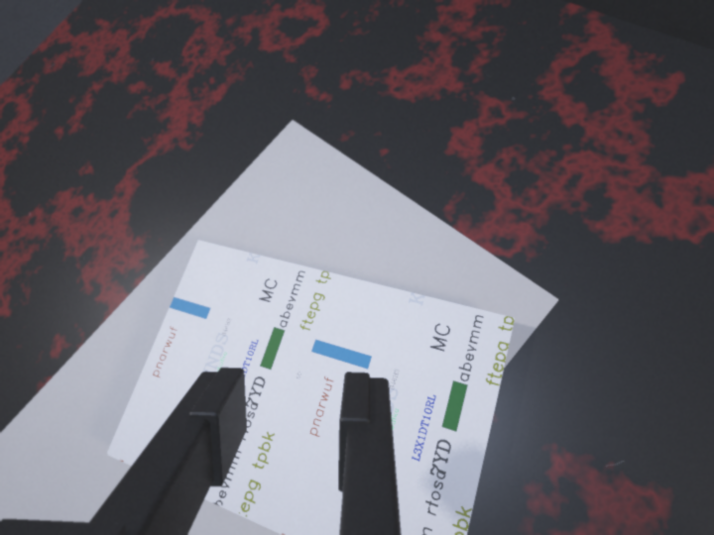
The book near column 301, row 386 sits 8.5 centimeters from the gripper's fingertips.
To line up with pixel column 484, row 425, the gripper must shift right.
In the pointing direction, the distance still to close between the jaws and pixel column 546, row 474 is 4.5 centimeters.
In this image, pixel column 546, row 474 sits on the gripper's right.
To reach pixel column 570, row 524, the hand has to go right.
